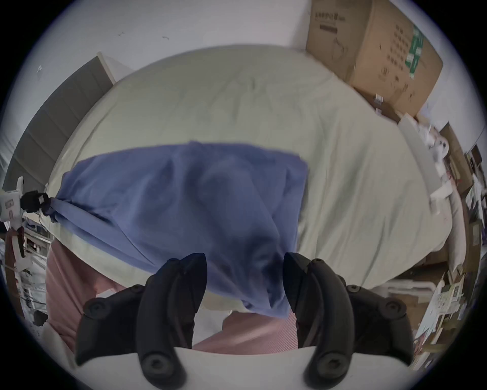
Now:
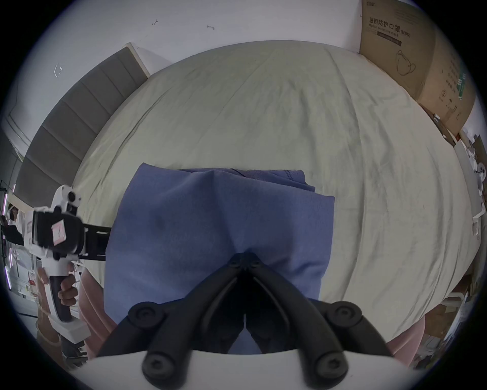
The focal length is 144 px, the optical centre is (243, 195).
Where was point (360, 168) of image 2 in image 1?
[192, 139]
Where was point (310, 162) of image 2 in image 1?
[159, 142]
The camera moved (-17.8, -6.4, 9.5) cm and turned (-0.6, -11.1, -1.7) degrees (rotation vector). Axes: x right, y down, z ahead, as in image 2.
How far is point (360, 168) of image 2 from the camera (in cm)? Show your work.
In image 1: (192, 139)
Lens distortion: too large to triangulate
Estimated depth ≈ 13.3 cm
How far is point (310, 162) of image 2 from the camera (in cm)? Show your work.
In image 1: (159, 142)
Lens distortion: too large to triangulate
Estimated depth ≈ 14.8 cm
